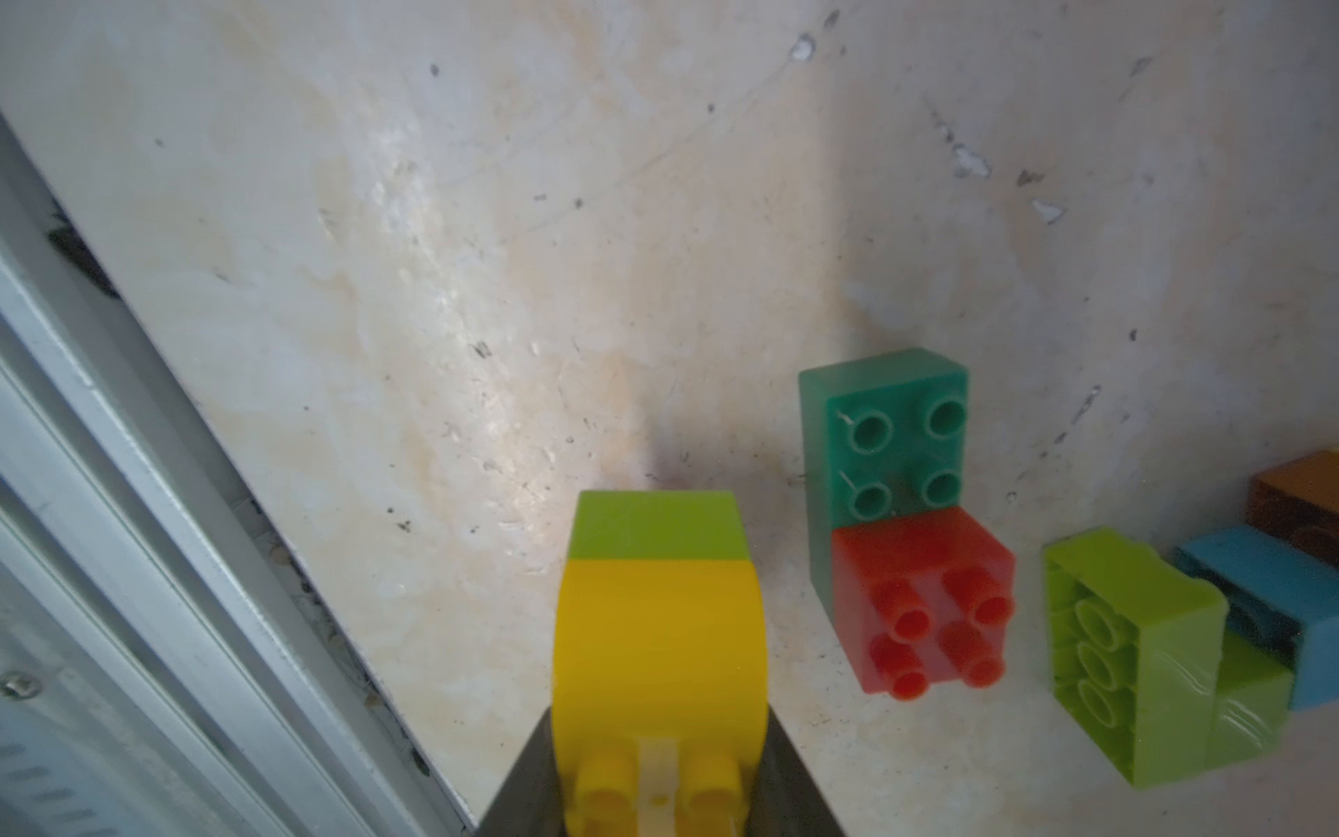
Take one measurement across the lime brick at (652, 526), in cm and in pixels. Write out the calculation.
Actual size ≈ 3.1 cm
Endpoints: (573, 526), (743, 526)
Size in pixels = 743 − 573 = 170 px
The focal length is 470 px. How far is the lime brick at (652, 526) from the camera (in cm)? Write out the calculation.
Depth = focal length × actual size / size in pixels = 470 × 3.1 / 170 = 8.6 cm
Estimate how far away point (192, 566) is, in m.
0.14
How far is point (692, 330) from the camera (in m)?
0.12
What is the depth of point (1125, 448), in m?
0.13
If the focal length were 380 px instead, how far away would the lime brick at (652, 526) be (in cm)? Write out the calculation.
Depth = focal length × actual size / size in pixels = 380 × 3.1 / 170 = 6.9 cm
